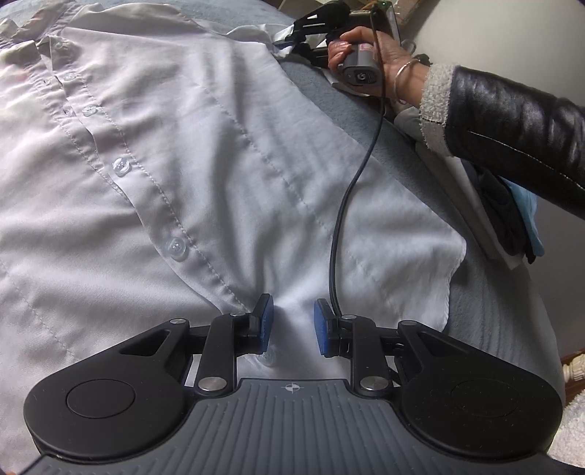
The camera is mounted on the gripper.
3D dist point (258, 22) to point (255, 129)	0.392 m.
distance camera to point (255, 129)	0.209 m.
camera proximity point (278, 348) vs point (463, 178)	Point (278, 348).
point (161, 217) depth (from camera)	0.136 m.
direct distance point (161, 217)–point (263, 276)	0.066 m.
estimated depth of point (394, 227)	0.221 m.
